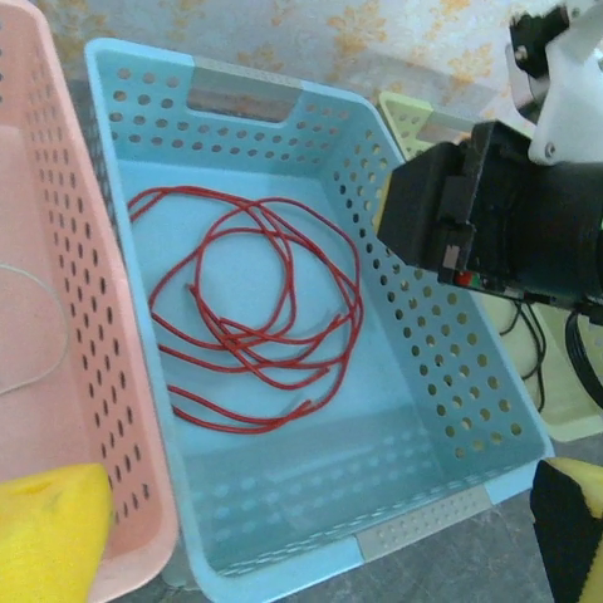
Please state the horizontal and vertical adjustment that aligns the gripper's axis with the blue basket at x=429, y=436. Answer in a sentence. The gripper should go 7.6 centimeters right and 16.0 centimeters down.
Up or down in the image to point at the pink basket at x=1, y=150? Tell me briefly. Up, in the image.
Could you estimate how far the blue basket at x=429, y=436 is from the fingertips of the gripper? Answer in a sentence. Distance is 26.6 centimeters.
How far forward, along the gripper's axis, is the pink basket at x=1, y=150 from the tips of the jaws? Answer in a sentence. I'd say 23.7 centimeters.
